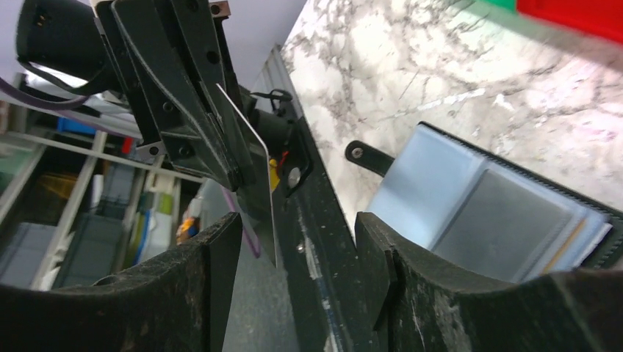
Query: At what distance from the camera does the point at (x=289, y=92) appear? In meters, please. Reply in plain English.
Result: The depth is 0.549 m.
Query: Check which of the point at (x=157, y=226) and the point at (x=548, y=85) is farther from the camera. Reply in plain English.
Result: Probably the point at (x=157, y=226).
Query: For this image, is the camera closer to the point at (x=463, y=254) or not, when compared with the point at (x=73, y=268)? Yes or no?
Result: yes
